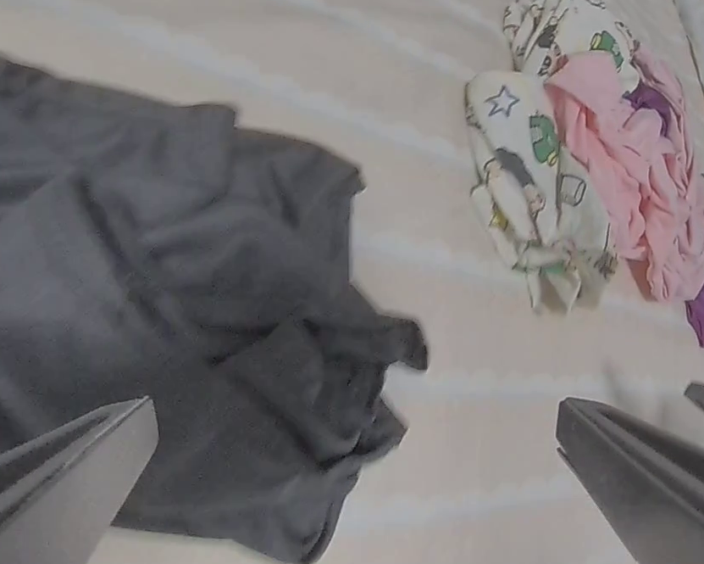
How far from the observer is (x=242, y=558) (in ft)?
0.65

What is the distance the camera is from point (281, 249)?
206mm

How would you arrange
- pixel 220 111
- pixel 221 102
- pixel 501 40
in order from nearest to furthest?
pixel 220 111 → pixel 221 102 → pixel 501 40

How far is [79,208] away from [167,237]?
38 millimetres

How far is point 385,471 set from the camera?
24.3 centimetres

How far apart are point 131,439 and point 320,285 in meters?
0.13

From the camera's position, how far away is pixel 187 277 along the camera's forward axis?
184mm

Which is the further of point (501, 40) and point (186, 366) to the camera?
point (501, 40)

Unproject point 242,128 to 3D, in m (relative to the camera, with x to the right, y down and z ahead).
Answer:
(-0.057, -0.078, 0.214)

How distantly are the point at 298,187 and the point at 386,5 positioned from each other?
183mm

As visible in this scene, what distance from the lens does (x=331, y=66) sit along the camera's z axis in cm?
25.8

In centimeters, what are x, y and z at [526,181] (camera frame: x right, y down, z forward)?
(12.3, -6.7, 29.0)

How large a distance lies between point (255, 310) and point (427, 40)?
247 millimetres

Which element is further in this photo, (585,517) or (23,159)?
(585,517)

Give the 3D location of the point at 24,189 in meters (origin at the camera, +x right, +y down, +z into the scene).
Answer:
(-0.133, -0.032, 0.150)

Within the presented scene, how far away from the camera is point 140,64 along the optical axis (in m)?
0.20

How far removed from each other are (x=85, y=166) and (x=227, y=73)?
4.00 inches

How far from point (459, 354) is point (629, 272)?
0.25 metres

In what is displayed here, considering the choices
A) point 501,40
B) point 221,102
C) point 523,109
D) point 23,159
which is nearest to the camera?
point 23,159

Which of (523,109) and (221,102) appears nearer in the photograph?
(221,102)

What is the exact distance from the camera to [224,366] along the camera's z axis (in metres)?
0.19

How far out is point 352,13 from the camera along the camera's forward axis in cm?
27.1

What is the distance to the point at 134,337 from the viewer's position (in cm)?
17.1
